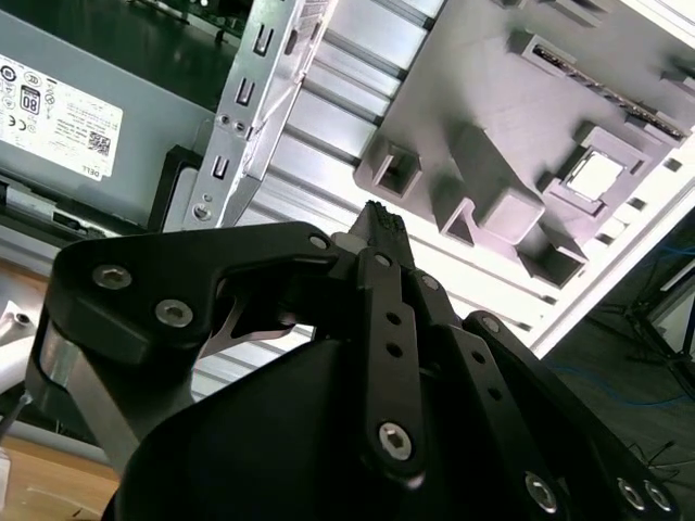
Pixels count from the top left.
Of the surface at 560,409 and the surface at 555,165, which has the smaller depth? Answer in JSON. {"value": "surface at 560,409"}
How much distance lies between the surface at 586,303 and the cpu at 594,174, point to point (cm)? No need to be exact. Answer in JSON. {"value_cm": 15}
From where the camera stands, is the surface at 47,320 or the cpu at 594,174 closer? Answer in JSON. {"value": "surface at 47,320"}
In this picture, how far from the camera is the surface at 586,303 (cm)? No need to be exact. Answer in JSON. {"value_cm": 44}
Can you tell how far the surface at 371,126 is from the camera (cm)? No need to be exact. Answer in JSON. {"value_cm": 36}
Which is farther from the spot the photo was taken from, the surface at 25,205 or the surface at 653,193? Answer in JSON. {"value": "surface at 653,193"}
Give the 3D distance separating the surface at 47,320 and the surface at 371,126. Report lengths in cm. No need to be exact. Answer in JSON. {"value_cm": 31}
